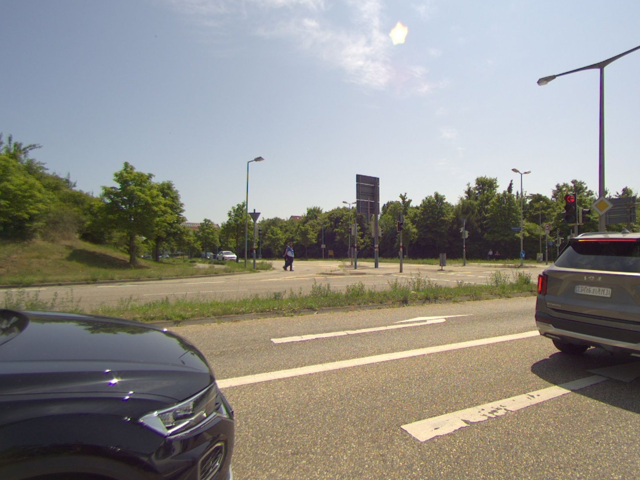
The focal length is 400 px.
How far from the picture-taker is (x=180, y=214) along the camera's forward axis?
40.7 meters

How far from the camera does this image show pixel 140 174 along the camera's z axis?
29.9 meters

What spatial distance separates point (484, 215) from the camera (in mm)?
58801

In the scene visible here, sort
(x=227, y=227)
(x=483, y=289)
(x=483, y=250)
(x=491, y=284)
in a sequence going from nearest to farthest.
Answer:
(x=483, y=289) < (x=491, y=284) < (x=227, y=227) < (x=483, y=250)

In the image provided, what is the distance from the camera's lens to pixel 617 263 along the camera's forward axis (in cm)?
418

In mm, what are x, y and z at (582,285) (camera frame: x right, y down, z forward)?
(3142, 521, 4533)

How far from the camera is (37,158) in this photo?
1230 inches

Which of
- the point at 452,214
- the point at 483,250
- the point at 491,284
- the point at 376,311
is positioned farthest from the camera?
the point at 452,214

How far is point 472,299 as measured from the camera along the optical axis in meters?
10.5

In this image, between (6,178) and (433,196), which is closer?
(6,178)

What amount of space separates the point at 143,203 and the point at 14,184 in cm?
806

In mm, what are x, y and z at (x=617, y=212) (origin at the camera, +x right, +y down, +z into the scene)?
(28866, -2626, 36603)

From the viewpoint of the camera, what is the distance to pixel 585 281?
14.8ft

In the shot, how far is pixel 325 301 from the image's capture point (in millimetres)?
9219

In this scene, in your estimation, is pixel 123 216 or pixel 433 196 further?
pixel 433 196

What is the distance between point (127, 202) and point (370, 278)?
19.9m

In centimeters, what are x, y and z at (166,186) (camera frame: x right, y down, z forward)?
(-1457, -495, 3948)

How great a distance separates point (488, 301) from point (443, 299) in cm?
116

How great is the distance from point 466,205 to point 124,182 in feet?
158

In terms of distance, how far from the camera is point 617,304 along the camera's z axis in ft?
13.5

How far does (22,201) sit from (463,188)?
197ft

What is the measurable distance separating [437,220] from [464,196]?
8.40 m

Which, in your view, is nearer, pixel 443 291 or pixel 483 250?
pixel 443 291
